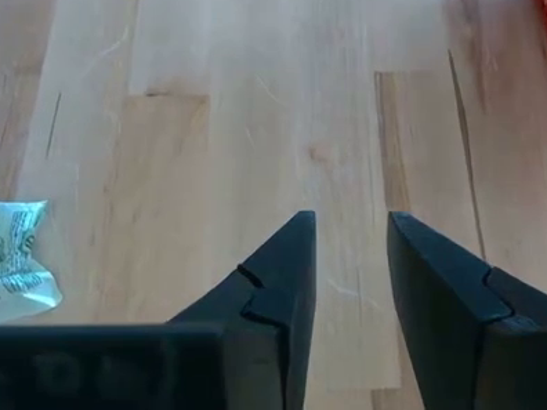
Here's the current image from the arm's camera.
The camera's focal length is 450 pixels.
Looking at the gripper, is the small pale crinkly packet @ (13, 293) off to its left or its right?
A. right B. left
B.
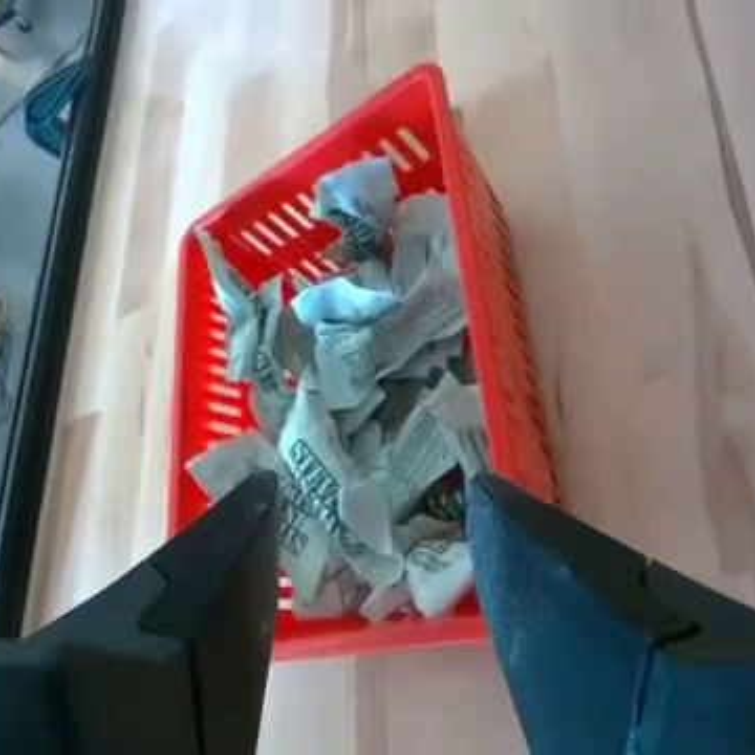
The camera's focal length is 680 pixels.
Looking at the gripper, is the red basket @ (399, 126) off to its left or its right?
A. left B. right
B.
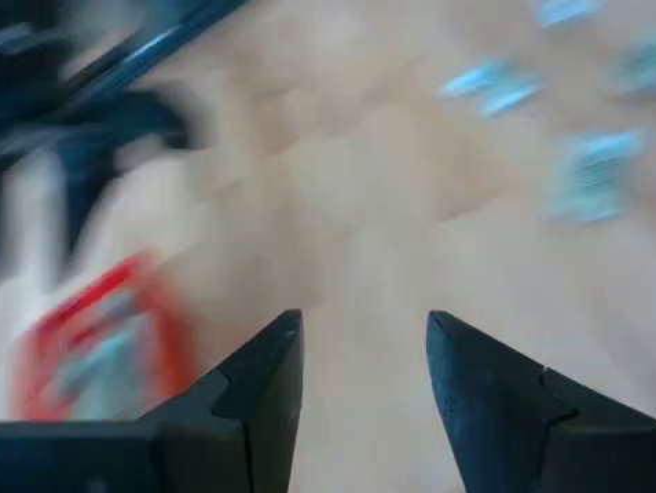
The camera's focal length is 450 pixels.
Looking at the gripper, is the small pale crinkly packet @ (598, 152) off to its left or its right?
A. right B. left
A.
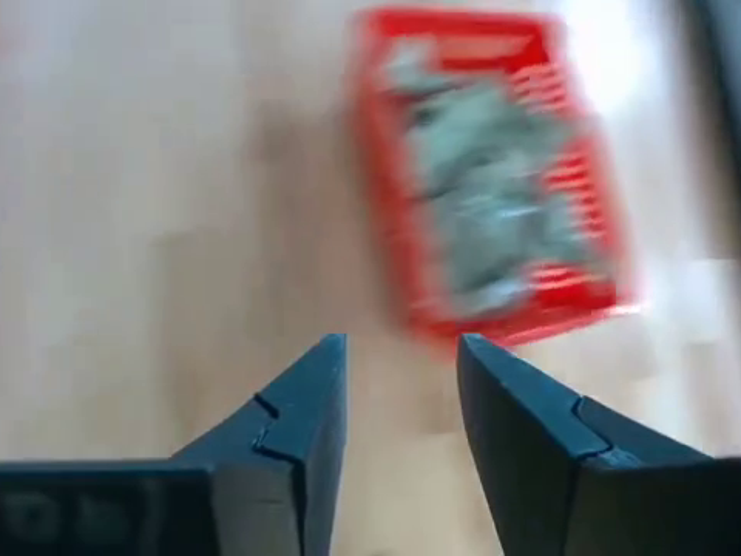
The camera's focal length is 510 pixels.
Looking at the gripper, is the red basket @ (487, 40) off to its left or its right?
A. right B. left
A.
